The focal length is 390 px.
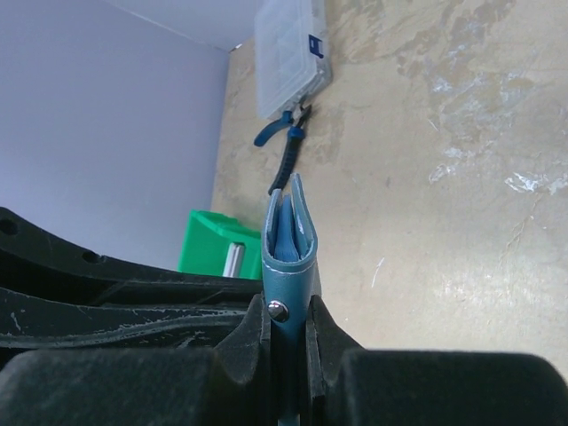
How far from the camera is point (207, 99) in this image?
32.88 inches

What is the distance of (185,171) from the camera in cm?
80.7

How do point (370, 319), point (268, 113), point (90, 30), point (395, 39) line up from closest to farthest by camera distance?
point (370, 319)
point (395, 39)
point (268, 113)
point (90, 30)

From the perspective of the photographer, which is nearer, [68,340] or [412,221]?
[68,340]

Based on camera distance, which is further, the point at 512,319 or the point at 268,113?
the point at 268,113

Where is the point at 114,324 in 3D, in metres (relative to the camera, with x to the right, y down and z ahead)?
(-0.061, 0.041, 0.141)

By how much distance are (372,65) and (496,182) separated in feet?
0.733

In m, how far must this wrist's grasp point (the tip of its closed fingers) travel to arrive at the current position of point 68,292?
0.086

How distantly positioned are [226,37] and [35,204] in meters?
0.485

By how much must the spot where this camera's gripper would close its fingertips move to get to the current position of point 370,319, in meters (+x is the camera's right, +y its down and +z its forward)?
(0.089, 0.085, 0.256)

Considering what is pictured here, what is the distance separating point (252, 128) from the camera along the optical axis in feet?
2.301

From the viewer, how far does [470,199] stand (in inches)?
12.97

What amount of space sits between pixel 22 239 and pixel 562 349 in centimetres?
32.4

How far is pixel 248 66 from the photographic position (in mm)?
752

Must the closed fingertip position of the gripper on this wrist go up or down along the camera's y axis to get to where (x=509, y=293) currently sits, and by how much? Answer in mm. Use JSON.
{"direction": "down", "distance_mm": 34}

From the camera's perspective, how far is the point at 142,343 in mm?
143

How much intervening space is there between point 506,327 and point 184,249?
20.37 inches

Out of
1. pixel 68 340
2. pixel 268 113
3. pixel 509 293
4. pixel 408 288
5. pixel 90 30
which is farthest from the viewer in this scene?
pixel 90 30

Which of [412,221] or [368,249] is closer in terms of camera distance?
[412,221]

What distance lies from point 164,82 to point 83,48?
5.91 inches

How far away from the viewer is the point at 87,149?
0.713 m

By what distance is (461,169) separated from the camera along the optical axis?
0.342 meters

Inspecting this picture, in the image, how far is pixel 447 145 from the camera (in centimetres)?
35.7

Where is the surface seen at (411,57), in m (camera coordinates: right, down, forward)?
(0.137, -0.168, 0.411)

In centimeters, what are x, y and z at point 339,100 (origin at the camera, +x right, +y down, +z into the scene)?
(7.3, -14.6, 50.3)

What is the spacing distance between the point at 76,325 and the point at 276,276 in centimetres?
7.9

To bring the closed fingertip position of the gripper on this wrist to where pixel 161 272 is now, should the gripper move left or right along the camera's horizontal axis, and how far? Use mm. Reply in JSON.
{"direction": "left", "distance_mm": 55}
